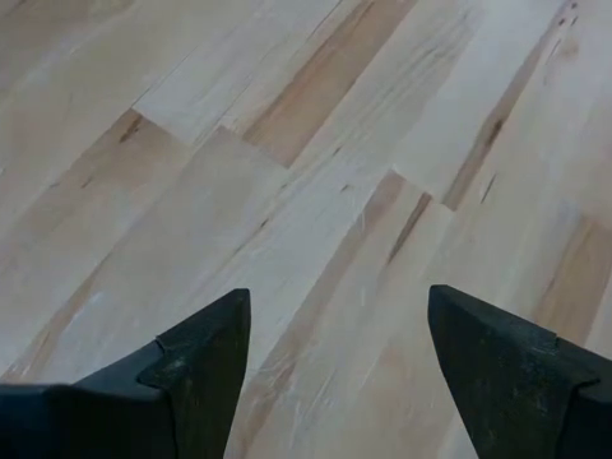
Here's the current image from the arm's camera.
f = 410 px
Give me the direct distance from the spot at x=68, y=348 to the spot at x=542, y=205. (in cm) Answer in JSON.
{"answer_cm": 25}

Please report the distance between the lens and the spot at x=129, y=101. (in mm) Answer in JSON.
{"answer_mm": 215}

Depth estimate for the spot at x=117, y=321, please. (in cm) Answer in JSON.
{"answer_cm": 18}

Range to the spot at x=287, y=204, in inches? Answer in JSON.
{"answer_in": 8}

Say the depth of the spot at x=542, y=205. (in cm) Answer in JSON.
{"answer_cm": 24}

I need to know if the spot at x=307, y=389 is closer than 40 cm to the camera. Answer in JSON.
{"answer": true}

